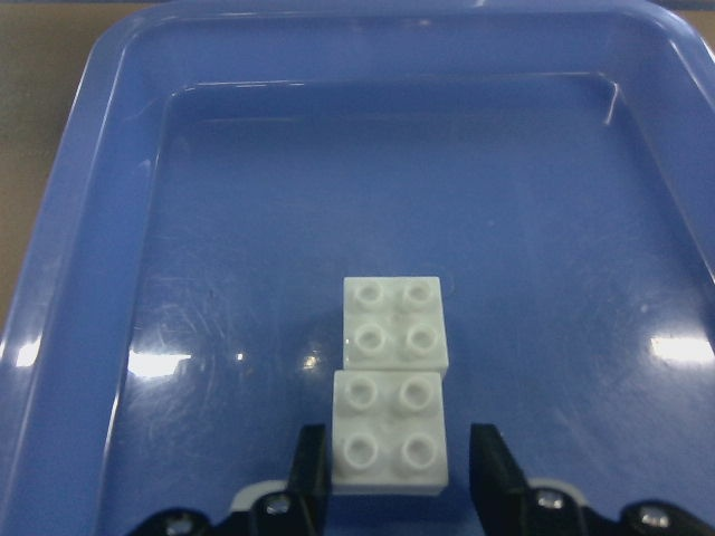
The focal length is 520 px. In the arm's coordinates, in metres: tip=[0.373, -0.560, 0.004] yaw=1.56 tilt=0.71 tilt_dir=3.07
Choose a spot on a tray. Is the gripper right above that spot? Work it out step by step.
Tray: pixel (264, 151)
Spot straight below the gripper: (398, 454)
Offset right in the picture ≈ -0.052 m
Offset up in the picture ≈ 0.130 m
Picture right, in the arm's axes = (cos(yaw), sin(yaw)) = (cos(1.56), sin(1.56)) = (0.011, 1.000)
Picture up, in the arm's axes = (-sin(yaw), cos(yaw)) = (-1.000, 0.011)
Move = offset right · picture right + offset up · picture up = -0.052 · (0.011, 1.000) + 0.130 · (-1.000, 0.011) = (-0.131, -0.051) m
Target = tip + move = (0.373, -0.560) + (-0.131, -0.051) = (0.242, -0.611) m
Distance to move = √((-0.131)² + (-0.051)²) = 0.141 m
Lined up (within 0.02 m)? 0.141 ≥ 0.02, so no
